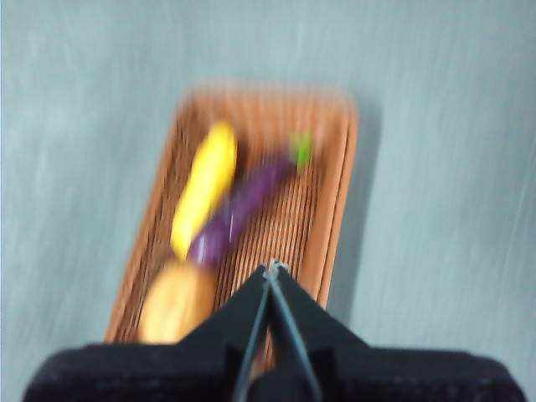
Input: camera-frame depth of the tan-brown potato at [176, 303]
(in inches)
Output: roughly 12.8 inches
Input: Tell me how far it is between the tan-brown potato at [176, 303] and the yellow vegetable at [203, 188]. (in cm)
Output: roughly 11.0 centimeters
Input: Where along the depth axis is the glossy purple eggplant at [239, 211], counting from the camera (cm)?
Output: roughly 33.7 centimeters
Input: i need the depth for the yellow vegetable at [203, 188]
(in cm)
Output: roughly 36.7 centimeters
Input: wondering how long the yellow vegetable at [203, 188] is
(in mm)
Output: roughly 150 millimeters
